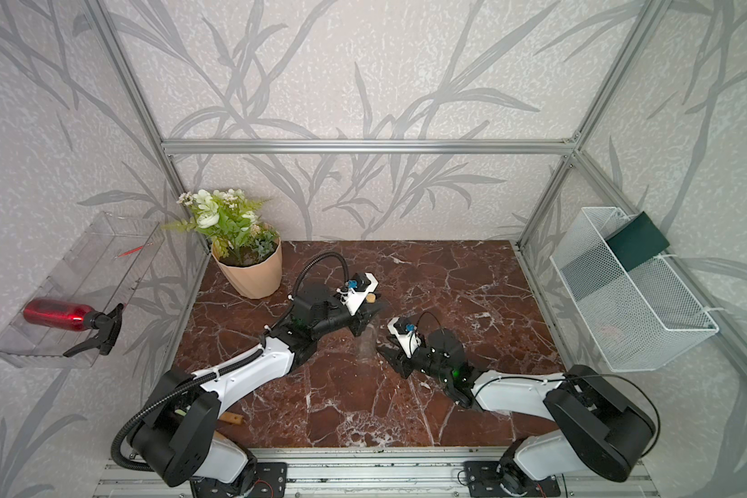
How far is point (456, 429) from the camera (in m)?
0.827
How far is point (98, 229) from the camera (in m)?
0.754
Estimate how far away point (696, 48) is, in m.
0.655
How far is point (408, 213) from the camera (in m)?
1.186
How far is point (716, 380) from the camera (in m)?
0.620
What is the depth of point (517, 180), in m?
1.078
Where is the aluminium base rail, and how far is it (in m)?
(299, 476), 0.766 m
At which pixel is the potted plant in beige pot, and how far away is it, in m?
(248, 252), 1.037 m
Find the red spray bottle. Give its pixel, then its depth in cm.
(60, 314), 55.1 cm
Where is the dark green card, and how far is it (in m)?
(635, 243), 0.734 m
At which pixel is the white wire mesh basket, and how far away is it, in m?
(650, 320), 0.610 m
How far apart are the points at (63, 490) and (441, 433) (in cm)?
81.1
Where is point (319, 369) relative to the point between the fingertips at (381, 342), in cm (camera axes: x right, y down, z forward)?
-16.7, 8.8, 6.1
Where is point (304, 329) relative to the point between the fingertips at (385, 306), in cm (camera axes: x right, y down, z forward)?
-17.2, 3.2, -12.4
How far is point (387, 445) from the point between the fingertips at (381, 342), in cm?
24.3
